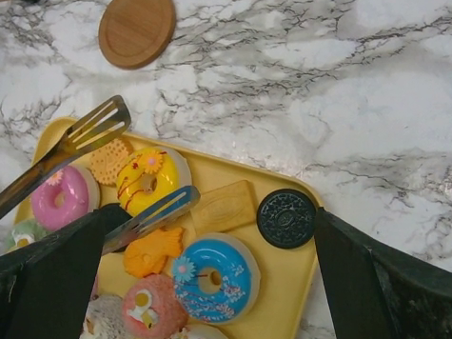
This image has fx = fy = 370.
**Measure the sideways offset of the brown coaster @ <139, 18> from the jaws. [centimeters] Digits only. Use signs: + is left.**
7.6

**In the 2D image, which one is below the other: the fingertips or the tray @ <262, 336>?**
the tray @ <262, 336>

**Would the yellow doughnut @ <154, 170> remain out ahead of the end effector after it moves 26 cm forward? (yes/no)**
no

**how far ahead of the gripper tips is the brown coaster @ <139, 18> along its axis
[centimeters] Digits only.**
27.9

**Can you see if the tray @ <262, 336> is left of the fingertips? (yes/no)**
no

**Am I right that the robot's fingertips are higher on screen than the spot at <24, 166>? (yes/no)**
no

